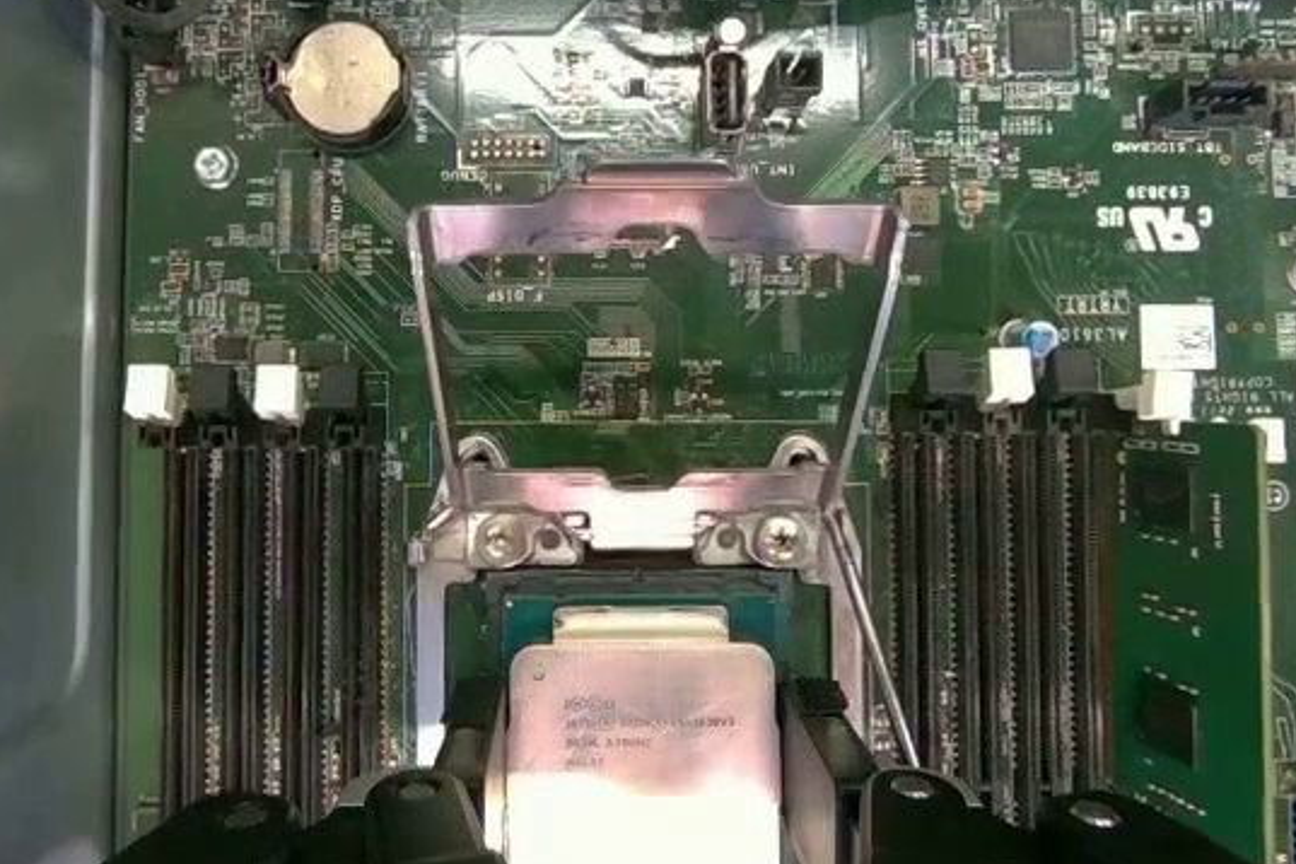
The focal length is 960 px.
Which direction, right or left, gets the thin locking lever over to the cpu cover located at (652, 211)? left
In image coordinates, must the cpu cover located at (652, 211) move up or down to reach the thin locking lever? down
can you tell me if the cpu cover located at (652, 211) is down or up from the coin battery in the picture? down
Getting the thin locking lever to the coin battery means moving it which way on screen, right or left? left
